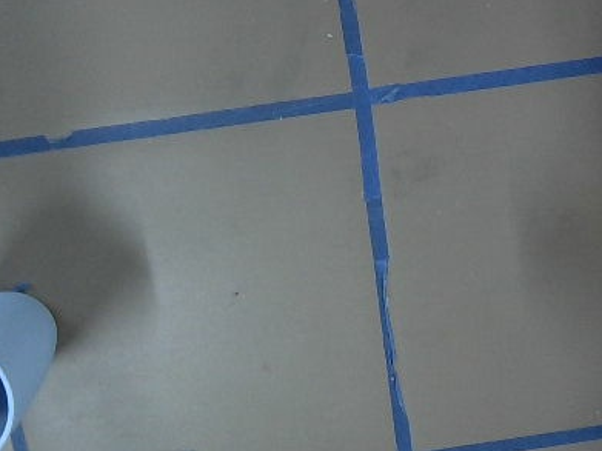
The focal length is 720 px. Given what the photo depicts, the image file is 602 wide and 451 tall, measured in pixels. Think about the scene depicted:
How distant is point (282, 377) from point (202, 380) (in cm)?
5.1

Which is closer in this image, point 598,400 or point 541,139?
point 541,139

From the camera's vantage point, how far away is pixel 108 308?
461 millimetres

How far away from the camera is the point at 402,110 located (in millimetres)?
429

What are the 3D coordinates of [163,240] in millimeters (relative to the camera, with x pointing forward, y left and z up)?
(451, 84, -9)

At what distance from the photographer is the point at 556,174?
43.3 cm

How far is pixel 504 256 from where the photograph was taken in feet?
1.456

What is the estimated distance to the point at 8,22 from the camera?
1.409 feet

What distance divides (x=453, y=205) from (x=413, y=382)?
0.388ft

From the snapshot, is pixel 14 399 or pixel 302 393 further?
pixel 302 393

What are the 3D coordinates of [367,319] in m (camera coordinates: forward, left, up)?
(0.455, -0.042, -0.060)

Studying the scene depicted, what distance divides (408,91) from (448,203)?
0.074 meters

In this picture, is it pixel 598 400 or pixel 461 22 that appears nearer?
pixel 461 22

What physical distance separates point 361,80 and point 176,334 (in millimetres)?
196

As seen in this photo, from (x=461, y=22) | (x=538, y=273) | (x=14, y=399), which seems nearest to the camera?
(x=14, y=399)

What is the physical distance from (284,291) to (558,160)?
0.189 meters

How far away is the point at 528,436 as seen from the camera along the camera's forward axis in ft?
1.529

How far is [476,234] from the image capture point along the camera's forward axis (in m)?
0.442

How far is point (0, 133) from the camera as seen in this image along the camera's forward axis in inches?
17.41

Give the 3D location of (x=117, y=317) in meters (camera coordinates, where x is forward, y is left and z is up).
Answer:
(0.462, 0.114, -0.058)

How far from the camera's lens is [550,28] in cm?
41.6

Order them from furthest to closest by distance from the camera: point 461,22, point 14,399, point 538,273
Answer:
point 538,273, point 461,22, point 14,399
